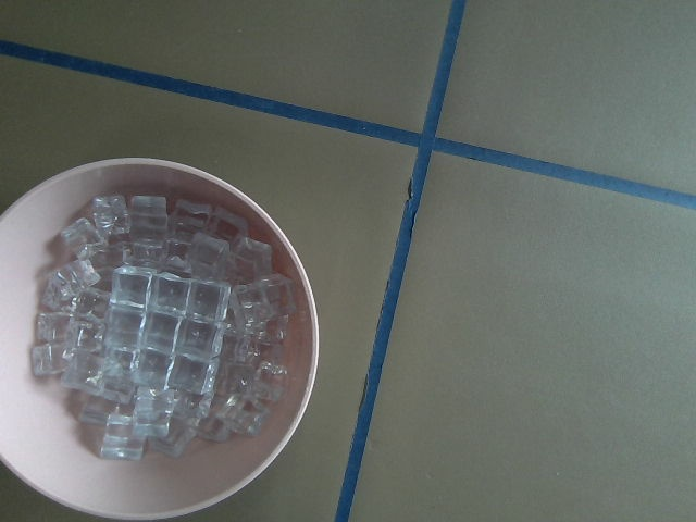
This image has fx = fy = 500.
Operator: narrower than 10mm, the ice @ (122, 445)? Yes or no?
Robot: no
